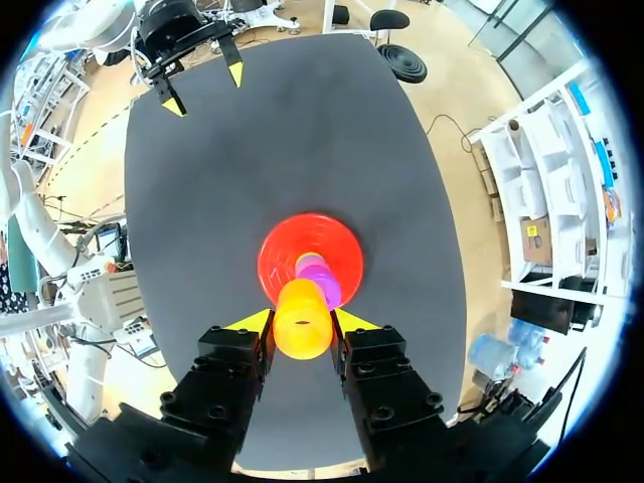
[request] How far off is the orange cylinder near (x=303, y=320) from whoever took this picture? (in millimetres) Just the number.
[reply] 94
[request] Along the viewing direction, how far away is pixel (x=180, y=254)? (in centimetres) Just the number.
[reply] 34.9
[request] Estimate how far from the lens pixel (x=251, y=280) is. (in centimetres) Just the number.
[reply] 34.7
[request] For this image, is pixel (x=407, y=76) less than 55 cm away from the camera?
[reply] no
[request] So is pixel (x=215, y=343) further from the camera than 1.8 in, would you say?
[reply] yes
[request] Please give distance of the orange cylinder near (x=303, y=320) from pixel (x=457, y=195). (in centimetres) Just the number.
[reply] 139.6
